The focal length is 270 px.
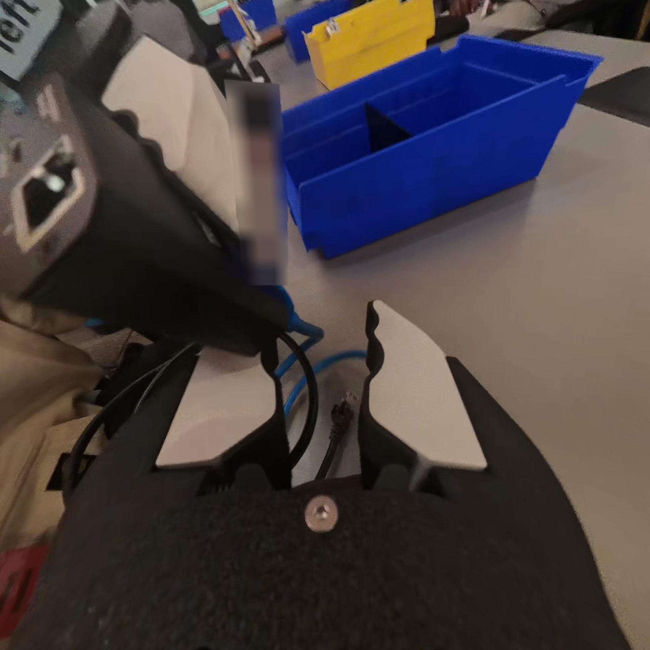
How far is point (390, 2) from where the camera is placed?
30.40 inches

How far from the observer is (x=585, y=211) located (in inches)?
10.72

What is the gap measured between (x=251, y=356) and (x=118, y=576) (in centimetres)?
5.6

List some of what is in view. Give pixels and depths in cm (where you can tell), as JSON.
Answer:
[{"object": "bench", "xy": [492, 316], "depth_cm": 23.4}, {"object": "loose black cord plug", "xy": [343, 409]}]

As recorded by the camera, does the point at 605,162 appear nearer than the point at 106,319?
No

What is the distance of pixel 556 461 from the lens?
169mm

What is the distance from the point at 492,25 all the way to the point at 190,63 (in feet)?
3.35

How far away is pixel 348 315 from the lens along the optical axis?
0.898 ft

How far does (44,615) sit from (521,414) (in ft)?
0.76

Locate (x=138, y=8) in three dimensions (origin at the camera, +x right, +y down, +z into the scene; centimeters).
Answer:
(-6.7, -11.3, 9.8)

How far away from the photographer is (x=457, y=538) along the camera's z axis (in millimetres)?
46

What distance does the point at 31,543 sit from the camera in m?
0.25

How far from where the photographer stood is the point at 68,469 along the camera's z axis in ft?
0.79

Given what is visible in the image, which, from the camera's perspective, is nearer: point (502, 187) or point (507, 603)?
point (507, 603)

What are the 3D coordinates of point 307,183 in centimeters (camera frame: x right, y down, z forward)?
(-1.5, -12.6, 24.3)

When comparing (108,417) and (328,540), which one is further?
(108,417)

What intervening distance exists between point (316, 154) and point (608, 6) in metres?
1.00

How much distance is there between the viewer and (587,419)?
17.7 cm
